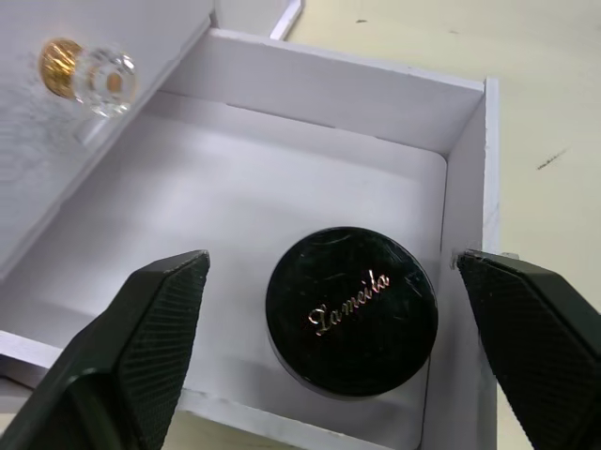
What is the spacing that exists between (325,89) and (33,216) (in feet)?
0.386

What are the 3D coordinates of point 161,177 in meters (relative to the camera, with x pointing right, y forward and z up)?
(-0.061, 0.162, 0.020)

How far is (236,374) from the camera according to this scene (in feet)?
0.380

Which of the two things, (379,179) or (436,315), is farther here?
(379,179)

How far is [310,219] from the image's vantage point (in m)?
0.156

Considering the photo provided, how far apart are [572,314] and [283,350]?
6.2 cm

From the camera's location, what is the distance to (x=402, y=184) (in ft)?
0.540

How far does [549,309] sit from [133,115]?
0.121 m

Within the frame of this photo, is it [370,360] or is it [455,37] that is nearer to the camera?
[370,360]

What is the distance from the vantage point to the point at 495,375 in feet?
0.263

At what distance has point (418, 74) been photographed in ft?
0.471

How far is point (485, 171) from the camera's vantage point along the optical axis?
12.2cm

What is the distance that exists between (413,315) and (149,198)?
11.6 cm

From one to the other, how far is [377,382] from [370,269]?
0.028m

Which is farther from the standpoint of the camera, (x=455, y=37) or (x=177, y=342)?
(x=455, y=37)

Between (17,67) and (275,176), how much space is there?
0.100 meters

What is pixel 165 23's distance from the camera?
12.1cm

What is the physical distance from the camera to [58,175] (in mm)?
97

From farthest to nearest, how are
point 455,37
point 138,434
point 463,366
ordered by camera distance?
point 455,37
point 463,366
point 138,434

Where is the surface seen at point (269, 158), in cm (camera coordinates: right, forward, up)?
(-1.5, 17.0, 3.0)

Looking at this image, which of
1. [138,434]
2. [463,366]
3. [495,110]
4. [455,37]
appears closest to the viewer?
[138,434]

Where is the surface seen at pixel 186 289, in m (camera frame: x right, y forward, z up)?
(-0.026, 0.083, -0.015)

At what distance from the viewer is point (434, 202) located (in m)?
0.160
